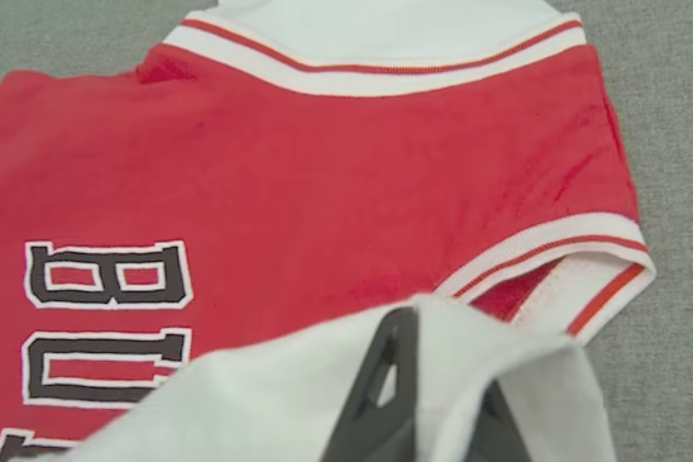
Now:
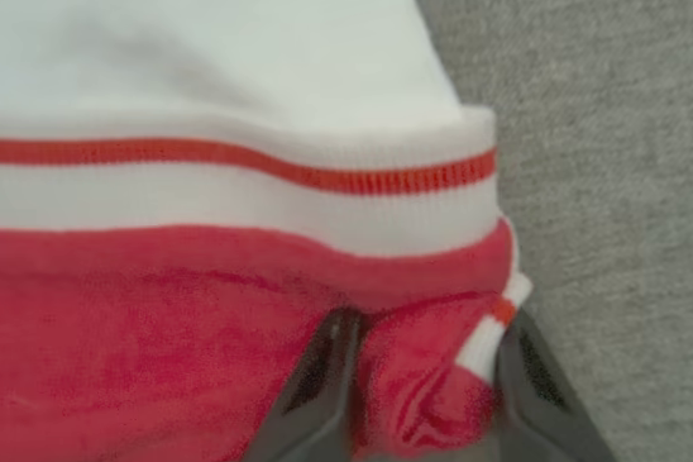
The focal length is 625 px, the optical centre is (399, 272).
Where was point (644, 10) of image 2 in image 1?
out of view
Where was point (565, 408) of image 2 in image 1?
on the gripper
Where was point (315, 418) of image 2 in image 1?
on the gripper
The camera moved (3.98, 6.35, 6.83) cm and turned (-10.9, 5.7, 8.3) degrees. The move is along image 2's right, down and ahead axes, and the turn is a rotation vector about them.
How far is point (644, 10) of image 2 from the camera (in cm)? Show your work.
Same point in image 1: out of view, so can't triangulate
Estimated depth ≈ 10.0 cm
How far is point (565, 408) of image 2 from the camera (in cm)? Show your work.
Same point in image 1: it moves with the camera, so can't triangulate
Estimated depth ≈ 7.4 cm
